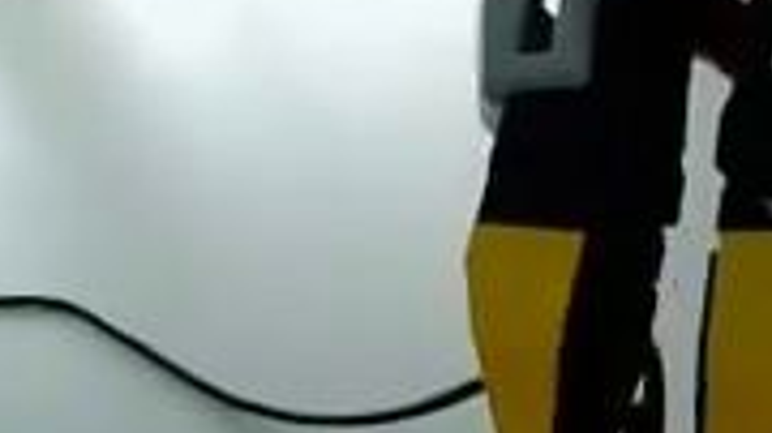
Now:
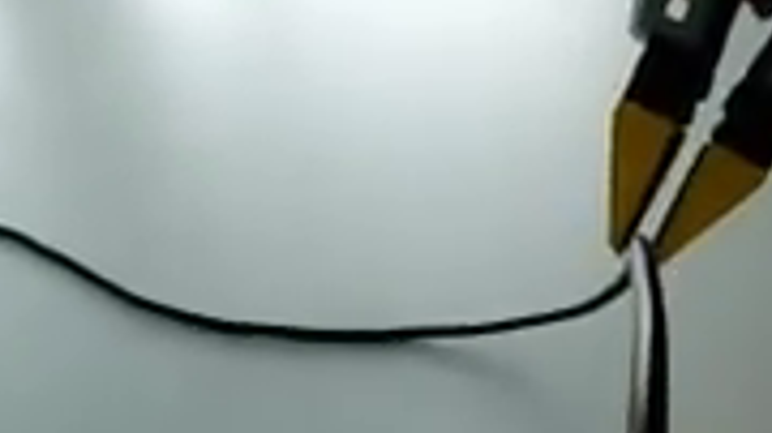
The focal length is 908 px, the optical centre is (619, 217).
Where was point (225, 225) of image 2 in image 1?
[228, 254]
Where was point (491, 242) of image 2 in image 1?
hidden
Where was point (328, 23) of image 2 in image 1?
[303, 29]
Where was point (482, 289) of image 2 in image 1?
hidden
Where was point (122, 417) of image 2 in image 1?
out of view
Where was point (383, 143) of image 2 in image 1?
[375, 144]
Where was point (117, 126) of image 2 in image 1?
[108, 170]
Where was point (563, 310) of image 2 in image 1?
hidden
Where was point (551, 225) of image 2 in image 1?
hidden
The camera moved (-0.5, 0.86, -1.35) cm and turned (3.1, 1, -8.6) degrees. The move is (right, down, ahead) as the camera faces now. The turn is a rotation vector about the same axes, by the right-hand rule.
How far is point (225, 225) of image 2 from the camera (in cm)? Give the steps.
Same point in image 1: (228, 254)
Lens distortion: too large to triangulate
Estimated depth ~ 50.0 cm
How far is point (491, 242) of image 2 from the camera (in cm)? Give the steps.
Same point in image 1: hidden, so can't triangulate
Estimated depth ~ 48.1 cm
